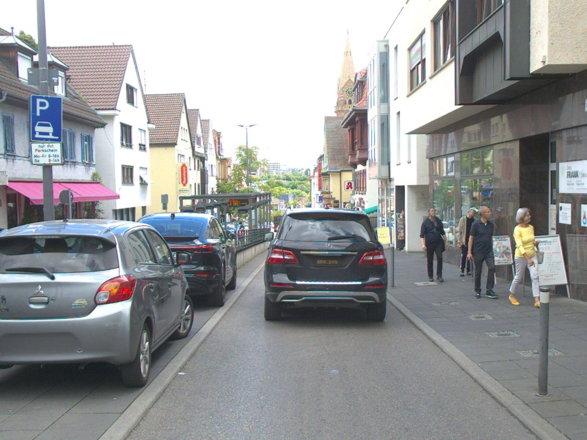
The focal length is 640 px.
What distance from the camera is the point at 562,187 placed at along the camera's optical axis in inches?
458

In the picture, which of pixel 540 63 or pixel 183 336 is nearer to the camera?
pixel 183 336

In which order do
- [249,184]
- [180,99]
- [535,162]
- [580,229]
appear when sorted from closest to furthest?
[580,229] < [535,162] < [249,184] < [180,99]

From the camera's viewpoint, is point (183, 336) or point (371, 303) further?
point (371, 303)

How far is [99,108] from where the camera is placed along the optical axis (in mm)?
40810

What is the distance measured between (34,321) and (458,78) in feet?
37.5

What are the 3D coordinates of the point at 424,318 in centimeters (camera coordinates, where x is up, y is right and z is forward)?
(-148, 206, 999)

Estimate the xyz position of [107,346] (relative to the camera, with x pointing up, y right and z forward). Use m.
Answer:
(-1.02, -1.57, 5.46)

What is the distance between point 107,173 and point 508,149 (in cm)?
3147

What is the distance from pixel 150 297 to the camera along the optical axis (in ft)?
19.0

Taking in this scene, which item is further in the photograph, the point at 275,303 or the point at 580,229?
the point at 580,229

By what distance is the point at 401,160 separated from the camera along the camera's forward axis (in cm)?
2982

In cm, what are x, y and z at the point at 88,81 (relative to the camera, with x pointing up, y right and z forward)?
(867, -1349, 4269)

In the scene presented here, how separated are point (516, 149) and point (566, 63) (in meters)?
4.24

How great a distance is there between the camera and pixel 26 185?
91.1 ft

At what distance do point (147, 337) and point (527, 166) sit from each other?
1034 centimetres

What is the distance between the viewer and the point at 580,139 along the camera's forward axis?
1089cm

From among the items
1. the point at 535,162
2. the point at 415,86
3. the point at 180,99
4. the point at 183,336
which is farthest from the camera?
the point at 180,99

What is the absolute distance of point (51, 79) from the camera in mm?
33224

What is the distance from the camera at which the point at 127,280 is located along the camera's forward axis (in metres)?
5.71

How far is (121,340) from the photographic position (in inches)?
217

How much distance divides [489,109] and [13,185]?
19.5 meters

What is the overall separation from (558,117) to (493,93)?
171 cm
